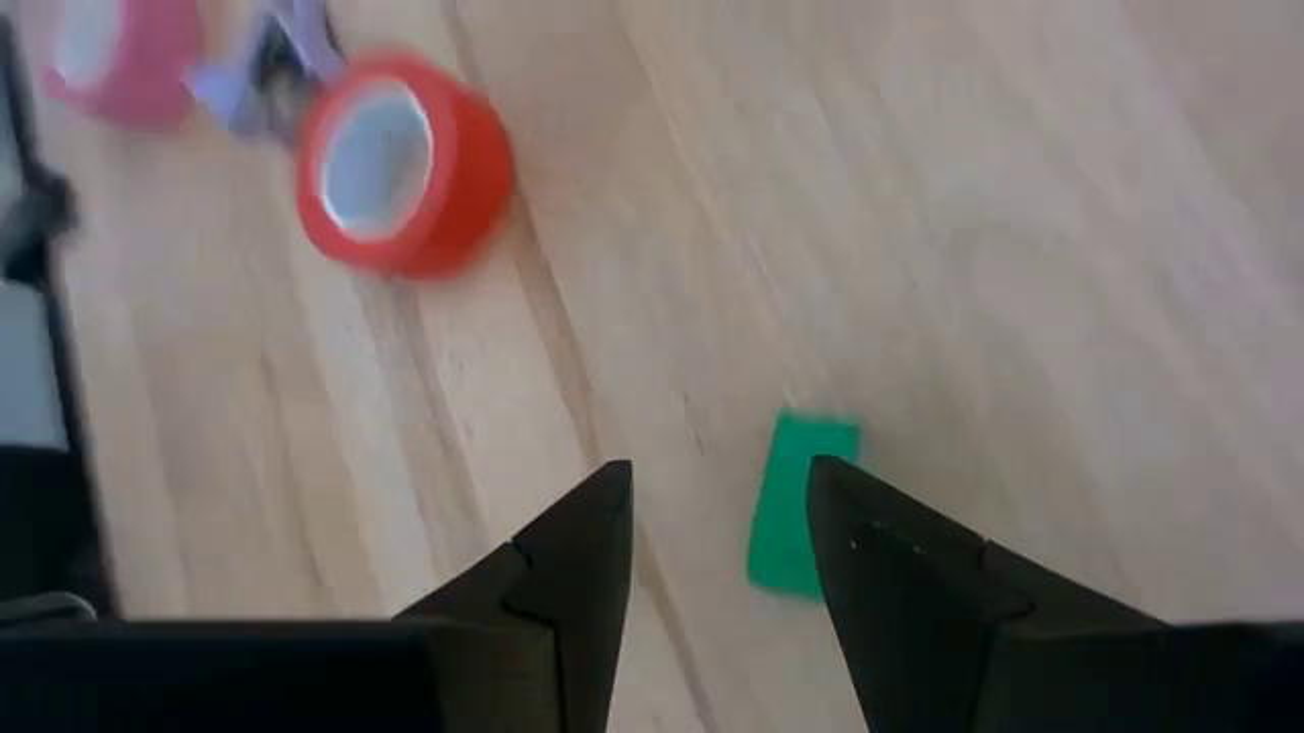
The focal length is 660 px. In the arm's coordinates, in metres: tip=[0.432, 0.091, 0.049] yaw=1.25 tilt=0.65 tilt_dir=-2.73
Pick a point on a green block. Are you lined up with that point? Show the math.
Green block: pixel (811, 436)
Where the gripper would land if lowered straight down: (774, 474)
Offset right in the picture: about 0.008 m
Offset up in the picture: about 0.008 m
Picture right, in the arm's axes = (cos(yaw), sin(yaw)) = (cos(1.25), sin(1.25)) = (0.315, 0.949)
Picture up, in the arm's axes = (-sin(yaw), cos(yaw)) = (-0.949, 0.315)
Move = offset right * picture right + offset up * picture up = 0.008 * (0.315, 0.949) + 0.008 * (-0.949, 0.315) = (-0.005, 0.010) m
Goal = tip + move = (0.432, 0.091) + (-0.005, 0.010) = (0.427, 0.101) m
Length of the move = sqrt((-0.005)^2 + 0.010^2) = 0.011 m
Lined up (within 0.02 m)? 0.011 < 0.02, so yes
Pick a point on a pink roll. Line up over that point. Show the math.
Pink roll: pixel (129, 41)
Where the gripper would land if lowered straight down: (774, 474)
Offset right in the picture: about -0.235 m
Offset up in the picture: about 0.153 m
Picture right, in the arm's axes = (cos(yaw), sin(yaw)) = (cos(1.25), sin(1.25)) = (0.315, 0.949)
Picture up, in the arm's axes = (-sin(yaw), cos(yaw)) = (-0.949, 0.315)
Move = offset right * picture right + offset up * picture up = -0.235 * (0.315, 0.949) + 0.153 * (-0.949, 0.315) = (-0.219, -0.175) m
Goal = tip + move = (0.432, 0.091) + (-0.219, -0.175) = (0.213, -0.084) m
Length of the move = sqrt((-0.219)^2 + (-0.175)^2) = 0.280 m
Lined up already (within 0.02 m)? 0.280 >= 0.02, so no
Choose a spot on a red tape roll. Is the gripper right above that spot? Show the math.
Red tape roll: pixel (404, 155)
Where the gripper would land if lowered straight down: (774, 474)
Offset right in the picture: about -0.105 m
Offset up in the picture: about 0.087 m
Picture right, in the arm's axes = (cos(yaw), sin(yaw)) = (cos(1.25), sin(1.25)) = (0.315, 0.949)
Picture up, in the arm's axes = (-sin(yaw), cos(yaw)) = (-0.949, 0.315)
Move = offset right * picture right + offset up * picture up = -0.105 * (0.315, 0.949) + 0.087 * (-0.949, 0.315) = (-0.116, -0.072) m
Goal = tip + move = (0.432, 0.091) + (-0.116, -0.072) = (0.316, 0.019) m
Length of the move = sqrt((-0.116)^2 + (-0.072)^2) = 0.137 m
Lined up (within 0.02 m)? 0.137 >= 0.02, so no
